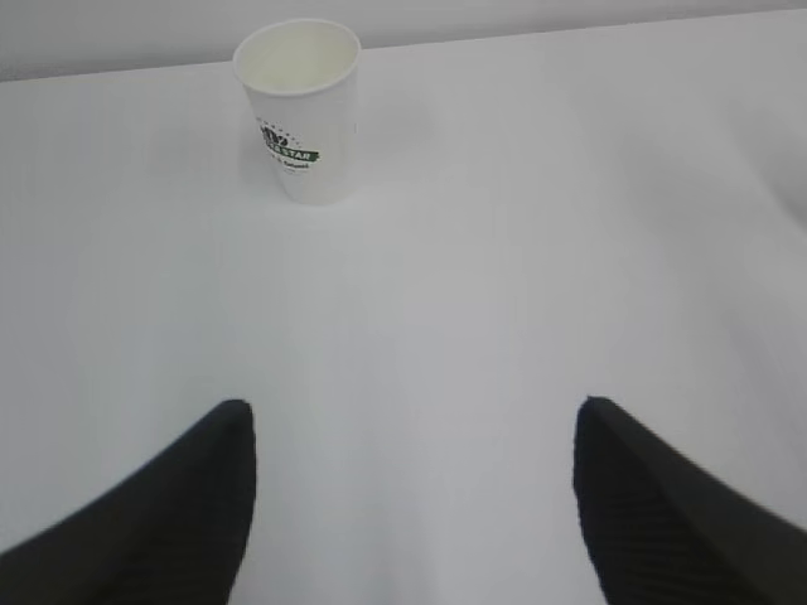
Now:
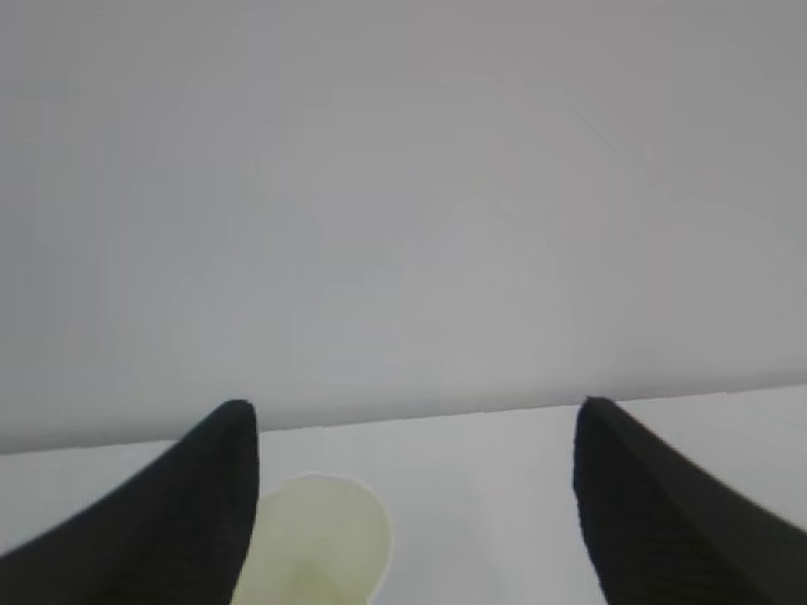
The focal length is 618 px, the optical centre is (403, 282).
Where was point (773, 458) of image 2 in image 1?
[648, 56]
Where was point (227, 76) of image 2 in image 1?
out of view
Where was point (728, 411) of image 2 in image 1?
[622, 30]
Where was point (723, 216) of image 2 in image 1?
out of view
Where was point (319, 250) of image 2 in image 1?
out of view
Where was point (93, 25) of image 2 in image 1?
out of view
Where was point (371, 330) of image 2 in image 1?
out of view
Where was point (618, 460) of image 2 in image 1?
on the gripper
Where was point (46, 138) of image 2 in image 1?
out of view
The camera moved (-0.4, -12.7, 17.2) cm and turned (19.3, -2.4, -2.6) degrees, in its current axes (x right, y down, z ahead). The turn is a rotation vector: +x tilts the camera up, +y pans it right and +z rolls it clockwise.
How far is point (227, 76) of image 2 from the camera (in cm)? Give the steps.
In image 1: out of view, so can't triangulate
Depth by eye ~ 34.8 cm
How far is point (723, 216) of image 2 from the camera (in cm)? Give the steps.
In image 1: out of view, so can't triangulate
Depth by eye ~ 43.4 cm
